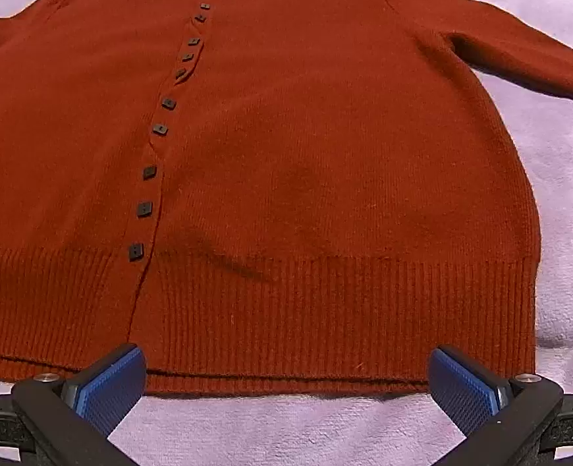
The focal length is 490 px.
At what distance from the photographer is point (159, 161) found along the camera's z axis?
309mm

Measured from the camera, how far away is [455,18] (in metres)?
0.424

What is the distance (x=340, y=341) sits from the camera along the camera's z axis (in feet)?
0.799

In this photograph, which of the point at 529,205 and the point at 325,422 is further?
the point at 529,205

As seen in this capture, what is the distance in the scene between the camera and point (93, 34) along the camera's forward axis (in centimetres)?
43.0

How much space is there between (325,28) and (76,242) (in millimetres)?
293

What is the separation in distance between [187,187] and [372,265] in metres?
0.122

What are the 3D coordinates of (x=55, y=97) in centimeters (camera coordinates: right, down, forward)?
(-19.2, -11.3, 36.2)

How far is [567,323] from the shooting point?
236mm

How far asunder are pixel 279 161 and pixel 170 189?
7.0cm

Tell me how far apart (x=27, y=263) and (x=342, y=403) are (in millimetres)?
198

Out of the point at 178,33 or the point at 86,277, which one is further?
the point at 178,33

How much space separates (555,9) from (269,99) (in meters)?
0.393

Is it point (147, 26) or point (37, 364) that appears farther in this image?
point (147, 26)

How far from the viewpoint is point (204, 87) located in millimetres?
363

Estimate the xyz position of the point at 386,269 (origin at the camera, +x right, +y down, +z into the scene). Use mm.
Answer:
(54, 20, 259)

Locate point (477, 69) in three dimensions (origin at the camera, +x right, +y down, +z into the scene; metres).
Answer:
(0.163, -0.140, 0.379)

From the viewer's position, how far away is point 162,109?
1.130 feet

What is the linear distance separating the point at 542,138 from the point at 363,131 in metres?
0.137

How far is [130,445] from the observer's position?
217 mm

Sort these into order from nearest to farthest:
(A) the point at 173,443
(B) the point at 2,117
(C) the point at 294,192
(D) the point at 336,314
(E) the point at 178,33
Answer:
(A) the point at 173,443, (D) the point at 336,314, (C) the point at 294,192, (B) the point at 2,117, (E) the point at 178,33

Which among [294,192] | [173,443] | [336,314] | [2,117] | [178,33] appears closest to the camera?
[173,443]

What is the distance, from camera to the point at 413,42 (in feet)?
1.320
